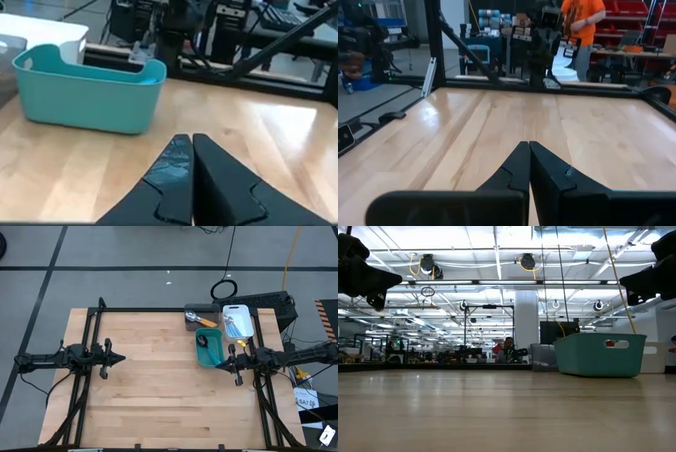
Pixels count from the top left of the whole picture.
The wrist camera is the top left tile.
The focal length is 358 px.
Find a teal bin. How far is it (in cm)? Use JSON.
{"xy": [88, 89], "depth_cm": 46.7}
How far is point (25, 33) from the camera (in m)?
0.688
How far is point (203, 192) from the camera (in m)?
0.084
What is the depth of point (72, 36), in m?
0.700
